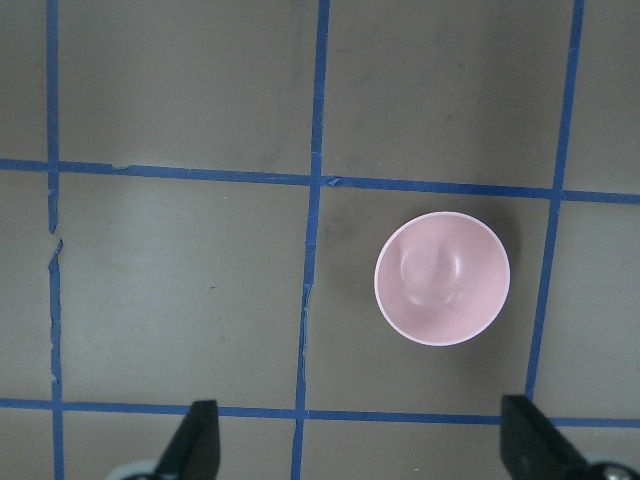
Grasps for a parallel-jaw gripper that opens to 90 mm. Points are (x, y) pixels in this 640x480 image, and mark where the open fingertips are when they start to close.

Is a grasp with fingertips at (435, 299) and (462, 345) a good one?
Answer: Yes

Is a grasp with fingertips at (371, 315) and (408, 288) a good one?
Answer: Yes

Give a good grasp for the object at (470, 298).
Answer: [[447, 253], [481, 212]]

